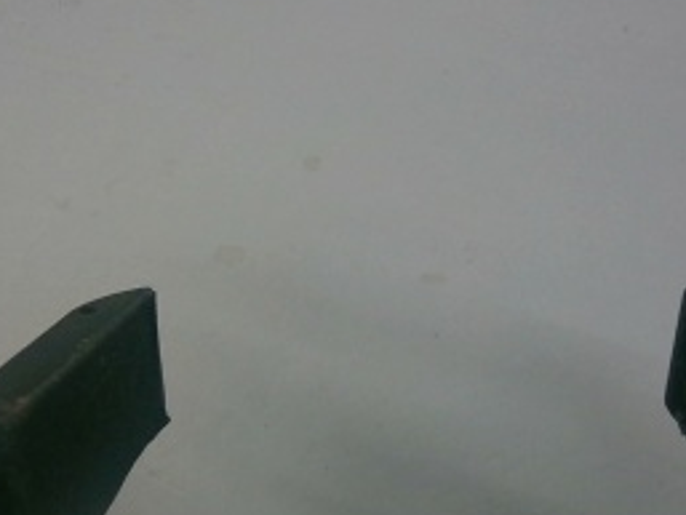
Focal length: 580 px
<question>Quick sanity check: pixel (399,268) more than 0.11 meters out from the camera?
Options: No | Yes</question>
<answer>Yes</answer>
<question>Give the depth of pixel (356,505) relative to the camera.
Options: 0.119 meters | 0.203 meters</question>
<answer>0.119 meters</answer>
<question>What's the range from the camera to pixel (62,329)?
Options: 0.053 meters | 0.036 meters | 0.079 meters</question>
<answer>0.079 meters</answer>
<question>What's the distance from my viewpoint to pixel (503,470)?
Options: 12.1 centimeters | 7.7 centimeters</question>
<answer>12.1 centimeters</answer>
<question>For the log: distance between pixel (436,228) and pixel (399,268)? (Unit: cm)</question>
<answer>1.8 centimeters</answer>
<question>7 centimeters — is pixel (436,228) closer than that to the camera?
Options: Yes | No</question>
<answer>No</answer>
